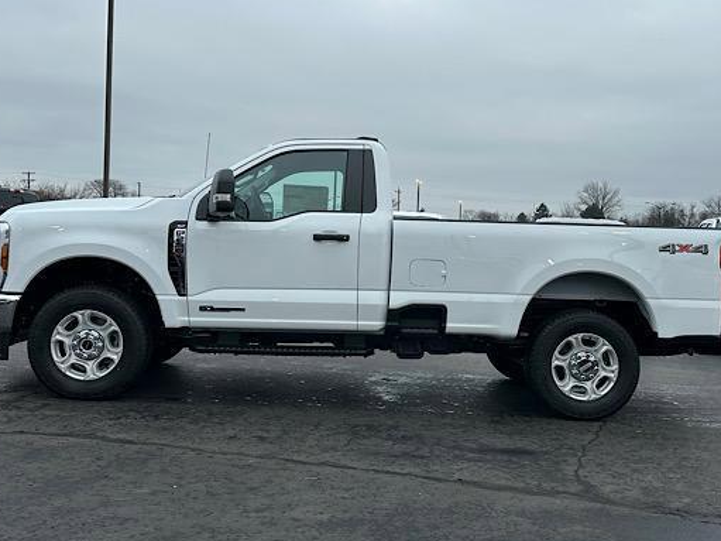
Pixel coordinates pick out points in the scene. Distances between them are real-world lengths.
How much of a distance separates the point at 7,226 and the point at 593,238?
4817 millimetres

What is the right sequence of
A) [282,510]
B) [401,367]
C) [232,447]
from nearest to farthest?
[282,510] → [232,447] → [401,367]

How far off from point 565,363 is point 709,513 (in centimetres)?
218

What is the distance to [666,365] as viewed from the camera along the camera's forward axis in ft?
33.6

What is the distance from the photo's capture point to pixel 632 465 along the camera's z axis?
17.6 ft

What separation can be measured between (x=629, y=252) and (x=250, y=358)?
4842 millimetres

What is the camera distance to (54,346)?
6682mm

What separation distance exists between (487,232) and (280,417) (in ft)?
7.38

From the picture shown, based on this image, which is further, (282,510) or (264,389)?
(264,389)

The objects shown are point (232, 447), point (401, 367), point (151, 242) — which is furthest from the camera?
point (401, 367)

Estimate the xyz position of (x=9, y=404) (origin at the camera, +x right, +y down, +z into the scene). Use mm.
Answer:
(-2841, 1084, 6595)

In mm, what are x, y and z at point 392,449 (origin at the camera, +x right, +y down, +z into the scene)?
(228, 1251, 5611)

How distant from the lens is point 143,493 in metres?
4.60

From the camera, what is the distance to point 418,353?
672 centimetres

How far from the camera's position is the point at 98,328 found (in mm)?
6704

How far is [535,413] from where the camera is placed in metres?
6.88

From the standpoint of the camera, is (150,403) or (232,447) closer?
(232,447)

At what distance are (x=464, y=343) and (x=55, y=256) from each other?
3.46 metres

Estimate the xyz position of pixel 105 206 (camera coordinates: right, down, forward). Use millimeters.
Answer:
(-2155, -537, 6828)

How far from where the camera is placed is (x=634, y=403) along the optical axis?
750 cm

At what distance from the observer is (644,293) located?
6.48m

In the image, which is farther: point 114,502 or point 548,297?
point 548,297

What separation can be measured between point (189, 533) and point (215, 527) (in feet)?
0.45
